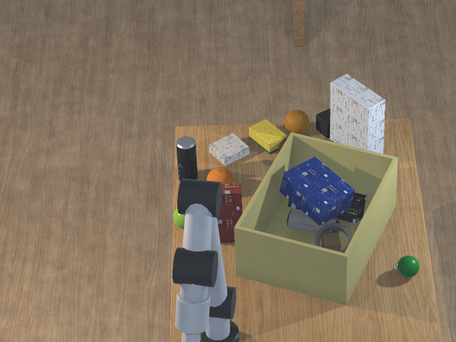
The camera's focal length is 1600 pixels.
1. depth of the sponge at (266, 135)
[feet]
The camera is 14.7 feet from the sponge at (266, 135).
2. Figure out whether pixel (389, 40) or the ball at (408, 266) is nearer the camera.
The ball at (408, 266) is the nearer one.
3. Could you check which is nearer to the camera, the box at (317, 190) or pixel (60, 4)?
The box at (317, 190) is the nearer one.
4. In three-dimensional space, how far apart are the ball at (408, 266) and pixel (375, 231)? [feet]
Just about 0.5 feet.
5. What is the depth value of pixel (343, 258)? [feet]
12.9 feet.
